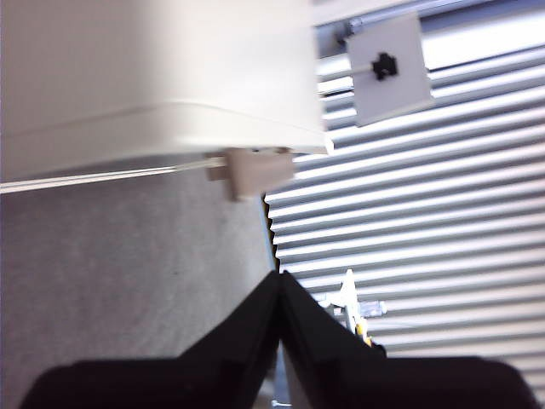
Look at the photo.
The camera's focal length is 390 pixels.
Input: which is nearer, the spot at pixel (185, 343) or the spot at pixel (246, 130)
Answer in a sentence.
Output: Checking the spot at pixel (185, 343) against the spot at pixel (246, 130), the one with less depth is the spot at pixel (246, 130).
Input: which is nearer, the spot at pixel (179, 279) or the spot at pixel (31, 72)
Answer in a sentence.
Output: Checking the spot at pixel (179, 279) against the spot at pixel (31, 72), the one with less depth is the spot at pixel (31, 72).
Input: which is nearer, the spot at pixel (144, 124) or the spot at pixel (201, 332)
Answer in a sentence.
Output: Checking the spot at pixel (144, 124) against the spot at pixel (201, 332), the one with less depth is the spot at pixel (144, 124).
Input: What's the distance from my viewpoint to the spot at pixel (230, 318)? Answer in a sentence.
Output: In camera coordinates, the spot at pixel (230, 318) has a depth of 97 mm.
